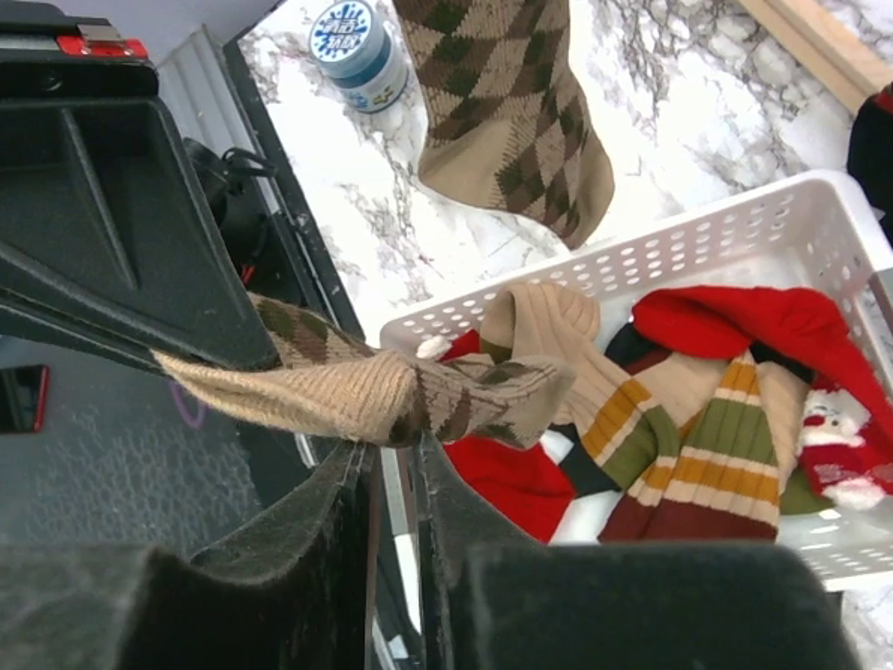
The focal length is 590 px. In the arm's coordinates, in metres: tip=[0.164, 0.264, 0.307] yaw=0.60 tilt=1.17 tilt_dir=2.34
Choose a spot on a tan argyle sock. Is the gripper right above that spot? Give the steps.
Tan argyle sock: pixel (341, 389)
Where the gripper would land: (564, 492)
Error right in the picture ≈ -0.009 m
Error up in the picture ≈ 0.012 m
Picture right, in the arm's axes = (cos(yaw), sin(yaw)) = (cos(0.60), sin(0.60)) = (0.825, 0.565)
Picture up, in the arm's axes = (-sin(yaw), cos(yaw)) = (-0.565, 0.825)
Move = error right × picture right + error up × picture up = -0.009 × (0.825, 0.565) + 0.012 × (-0.565, 0.825) = (-0.014, 0.005) m
Goal = tip + move = (0.164, 0.264) + (-0.014, 0.005) = (0.150, 0.269) m
Distance to move = √((-0.014)² + 0.005²) = 0.015 m
Lined up (within 0.02 m)? 0.015 < 0.02, so yes
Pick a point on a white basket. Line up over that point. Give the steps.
White basket: pixel (805, 229)
Where the gripper would land: (564, 492)
Error right in the picture ≈ 0.161 m
Error up in the picture ≈ 0.150 m
Picture right, in the arm's axes = (cos(yaw), sin(yaw)) = (cos(0.60), sin(0.60)) = (0.825, 0.565)
Picture up, in the arm's axes = (-sin(yaw), cos(yaw)) = (-0.565, 0.825)
Move = error right × picture right + error up × picture up = 0.161 × (0.825, 0.565) + 0.150 × (-0.565, 0.825) = (0.048, 0.215) m
Goal = tip + move = (0.164, 0.264) + (0.048, 0.215) = (0.212, 0.479) m
Distance to move = √(0.048² + 0.215²) = 0.220 m
Already lined up (within 0.02 m)? 0.220 ≥ 0.02, so no
